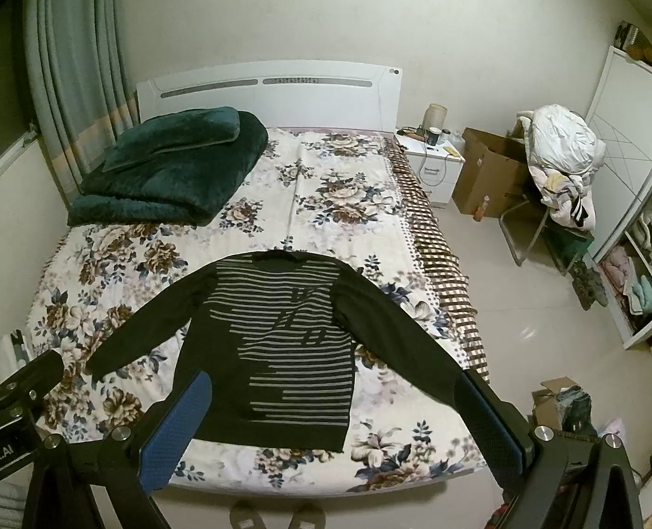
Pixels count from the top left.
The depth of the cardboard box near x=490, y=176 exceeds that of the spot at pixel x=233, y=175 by 1.9 ft.
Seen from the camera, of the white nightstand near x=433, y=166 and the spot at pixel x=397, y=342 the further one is the white nightstand near x=433, y=166.
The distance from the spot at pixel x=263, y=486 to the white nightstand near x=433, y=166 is 6.2 ft.
